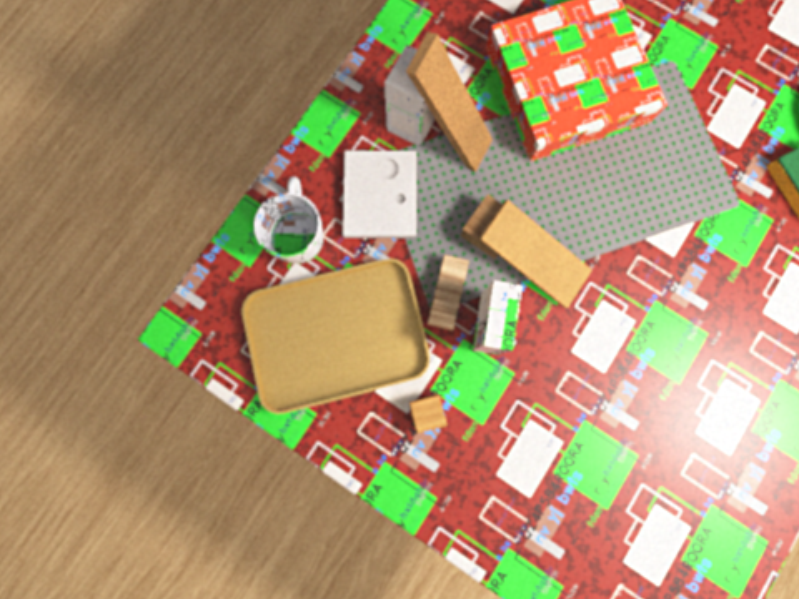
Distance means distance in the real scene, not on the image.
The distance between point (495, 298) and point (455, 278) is 4.0 inches.
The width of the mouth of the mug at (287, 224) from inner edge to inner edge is 2.7 inches.
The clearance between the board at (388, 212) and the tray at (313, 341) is 1.1 inches.
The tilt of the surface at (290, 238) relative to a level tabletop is 0°.
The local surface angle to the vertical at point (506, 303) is 90°.
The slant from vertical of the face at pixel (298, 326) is 90°.
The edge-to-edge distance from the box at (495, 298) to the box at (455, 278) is 1.0 inches.
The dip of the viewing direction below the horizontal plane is 83°.
